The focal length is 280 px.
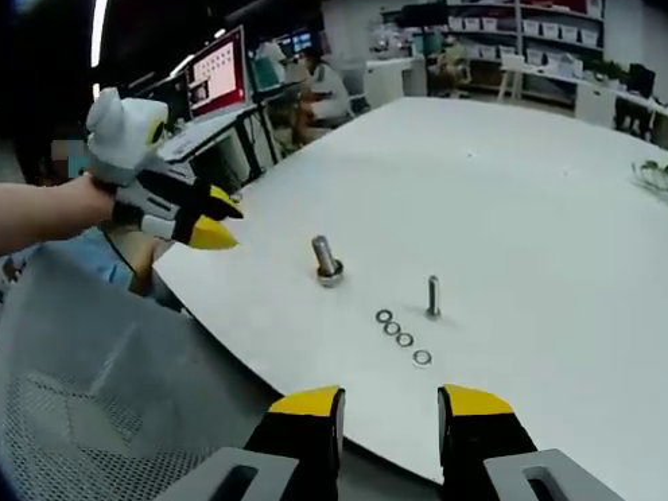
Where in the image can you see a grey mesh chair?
(103, 414)

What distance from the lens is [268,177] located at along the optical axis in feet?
2.363

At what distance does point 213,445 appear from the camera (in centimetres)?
23.3

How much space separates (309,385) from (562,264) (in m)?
0.349

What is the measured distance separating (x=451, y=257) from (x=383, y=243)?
102 millimetres

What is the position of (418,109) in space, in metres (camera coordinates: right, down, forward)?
(0.293, -0.527, 0.931)

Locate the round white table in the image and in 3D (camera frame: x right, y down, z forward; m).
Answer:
(560, 210), at (0.373, -0.072, 0.361)

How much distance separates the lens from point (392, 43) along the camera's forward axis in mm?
4014

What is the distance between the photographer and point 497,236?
0.357 m

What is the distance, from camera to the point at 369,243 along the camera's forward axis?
0.415 metres

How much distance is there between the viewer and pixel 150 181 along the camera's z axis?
242 millimetres

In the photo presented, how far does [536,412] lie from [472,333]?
111mm

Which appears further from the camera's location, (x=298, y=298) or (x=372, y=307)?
(x=298, y=298)

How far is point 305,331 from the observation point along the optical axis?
32.5cm

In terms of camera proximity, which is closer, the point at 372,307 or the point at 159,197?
the point at 159,197

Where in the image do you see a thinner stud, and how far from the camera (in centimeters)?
(432,295), 27.0 centimeters

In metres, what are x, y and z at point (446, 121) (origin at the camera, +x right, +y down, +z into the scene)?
(0.336, -0.409, 0.776)

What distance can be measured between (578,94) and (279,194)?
2.839 meters

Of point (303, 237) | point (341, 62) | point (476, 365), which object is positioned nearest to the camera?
point (476, 365)

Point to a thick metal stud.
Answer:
(326, 261)

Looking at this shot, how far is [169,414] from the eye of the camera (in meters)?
0.254
